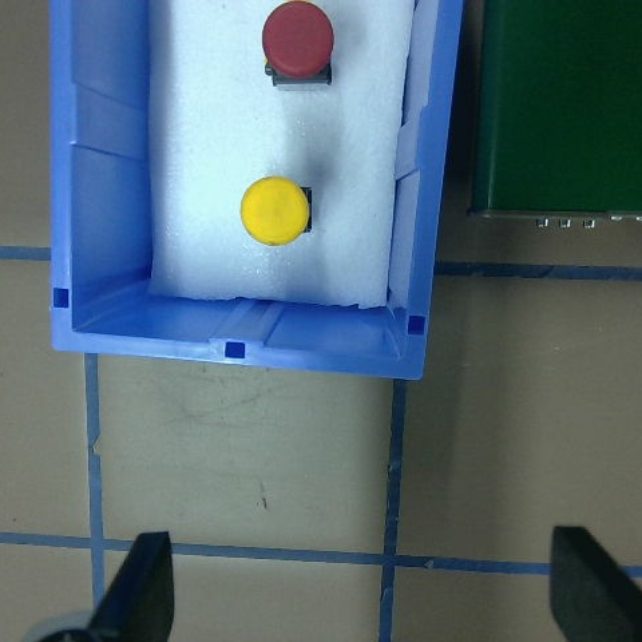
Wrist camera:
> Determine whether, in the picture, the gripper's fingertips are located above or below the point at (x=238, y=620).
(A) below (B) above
B
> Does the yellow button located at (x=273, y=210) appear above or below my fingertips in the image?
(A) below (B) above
B
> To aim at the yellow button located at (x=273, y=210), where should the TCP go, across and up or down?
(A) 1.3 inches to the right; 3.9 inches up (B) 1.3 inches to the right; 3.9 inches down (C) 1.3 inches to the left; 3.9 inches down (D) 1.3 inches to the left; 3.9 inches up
D
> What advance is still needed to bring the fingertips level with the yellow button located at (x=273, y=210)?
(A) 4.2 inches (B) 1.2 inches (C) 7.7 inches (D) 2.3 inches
C
